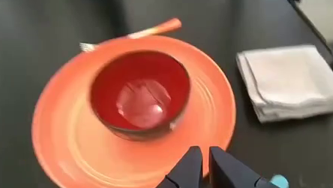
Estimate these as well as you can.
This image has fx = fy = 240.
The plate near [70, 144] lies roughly 9.7 in from the fingertips.
